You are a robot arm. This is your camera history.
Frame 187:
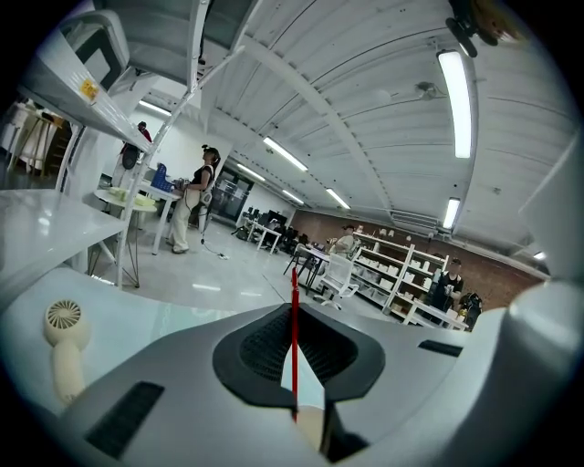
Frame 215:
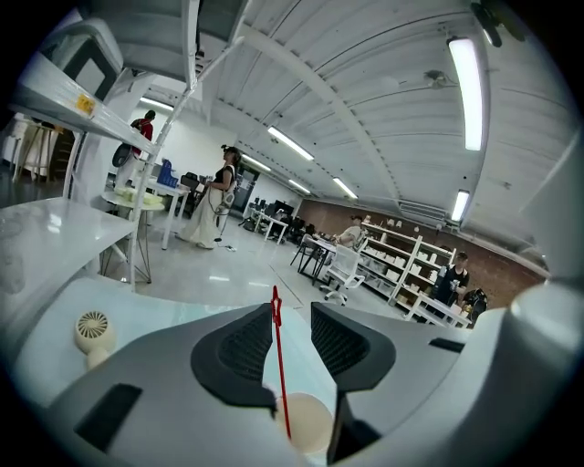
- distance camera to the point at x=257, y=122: 2.81 meters
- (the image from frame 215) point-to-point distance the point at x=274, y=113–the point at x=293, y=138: 0.90 meters
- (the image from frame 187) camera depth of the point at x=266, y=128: 2.72 meters
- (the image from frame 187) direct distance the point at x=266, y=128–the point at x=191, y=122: 2.44 meters
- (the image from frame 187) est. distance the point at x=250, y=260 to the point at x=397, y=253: 4.01 meters
